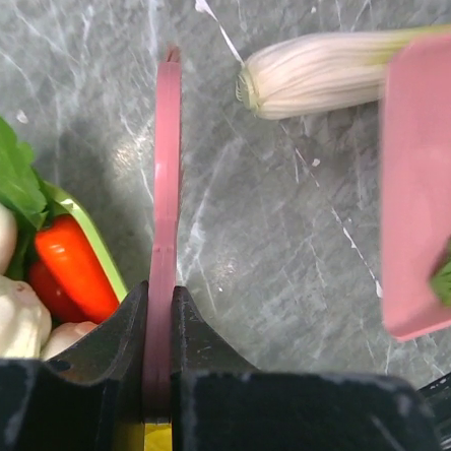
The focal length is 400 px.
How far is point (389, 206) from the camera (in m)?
0.19
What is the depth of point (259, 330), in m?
0.39
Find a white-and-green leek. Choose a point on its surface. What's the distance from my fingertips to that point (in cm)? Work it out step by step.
Where the fingertips would meet: pixel (164, 293), depth: about 14.9 cm
White-and-green leek: pixel (315, 70), depth: about 29.3 cm
Ahead = object depth - fingertip depth = 29.3 - 14.9 = 14.4 cm
Right of the fingertips: about 10.6 cm
Down from the fingertips: about -14.8 cm
Distance = sqrt(ahead^2 + right^2 + down^2) = sqrt(14.4^2 + 10.6^2 + (-14.8)^2) = 23.2 cm
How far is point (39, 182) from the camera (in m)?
0.25
